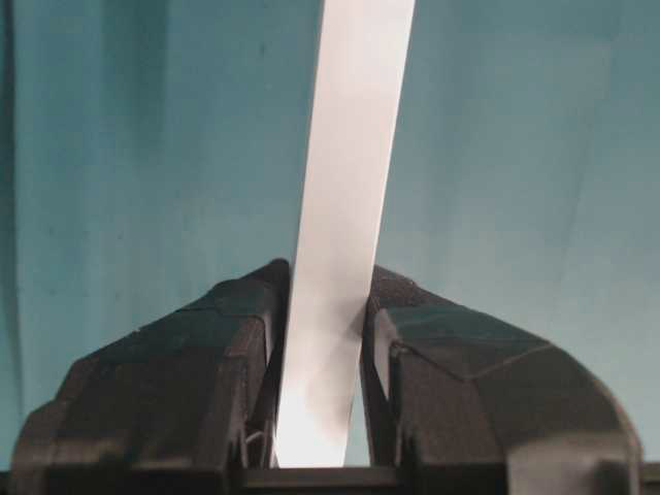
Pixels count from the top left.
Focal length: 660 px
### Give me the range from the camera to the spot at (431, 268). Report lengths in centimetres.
roughly 40.2 centimetres

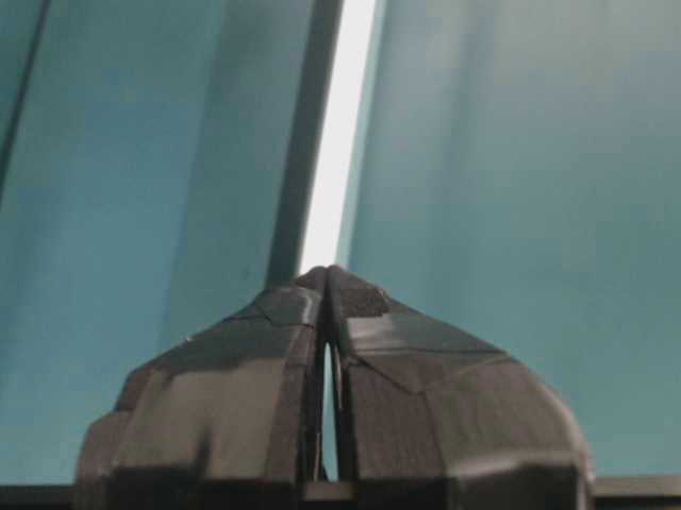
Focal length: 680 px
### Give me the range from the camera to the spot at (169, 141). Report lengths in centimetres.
roughly 36.8 centimetres

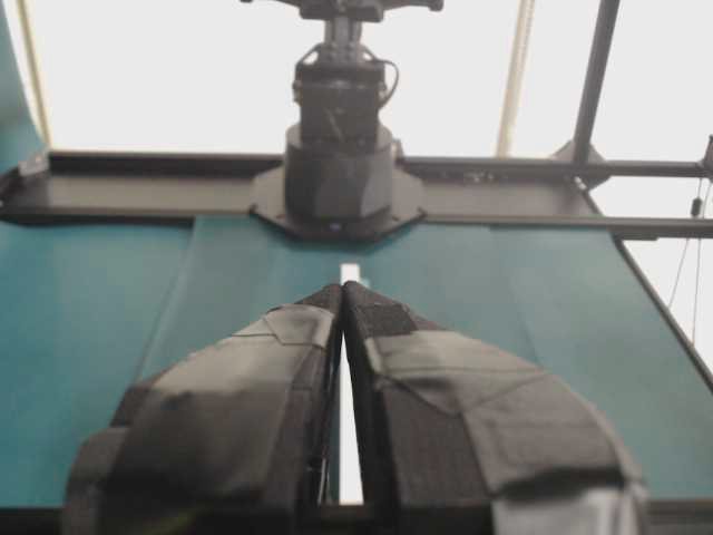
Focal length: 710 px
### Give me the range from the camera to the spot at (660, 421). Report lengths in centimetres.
roughly 45.9 centimetres

